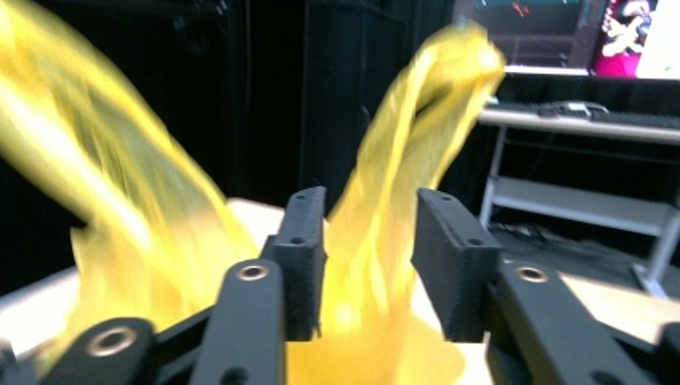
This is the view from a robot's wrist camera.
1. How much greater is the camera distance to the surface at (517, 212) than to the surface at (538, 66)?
1.5 ft
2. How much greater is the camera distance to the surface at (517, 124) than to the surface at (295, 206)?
4.1 ft
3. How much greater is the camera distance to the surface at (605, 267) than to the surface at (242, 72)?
0.8 ft
